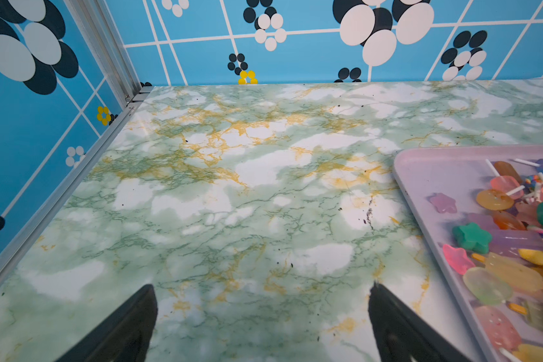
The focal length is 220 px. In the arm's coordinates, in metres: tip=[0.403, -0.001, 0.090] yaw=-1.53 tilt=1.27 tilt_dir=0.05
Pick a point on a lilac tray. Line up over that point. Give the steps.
Lilac tray: at (451, 170)
Going straight down, the gripper lands at: (262, 338)
Gap right in the image ≈ 0.211 m
Gap up in the image ≈ 0.140 m
Image right, in the arm's axes = (cos(yaw), sin(yaw)) = (cos(-1.53), sin(-1.53)) = (0.041, -0.999)
Image up, in the arm's axes = (-sin(yaw), cos(yaw)) = (0.999, 0.041)
Move = gap right * image right + gap up * image up = 0.211 * (0.041, -0.999) + 0.140 * (0.999, 0.041) = (0.149, -0.205) m
New position = tip + move = (0.403, -0.001) + (0.149, -0.205) = (0.552, -0.206) m
Length of the move = sqrt(0.149^2 + (-0.205)^2) = 0.253 m
Lined up to begin with (within 0.02 m)? 0.253 >= 0.02, so no
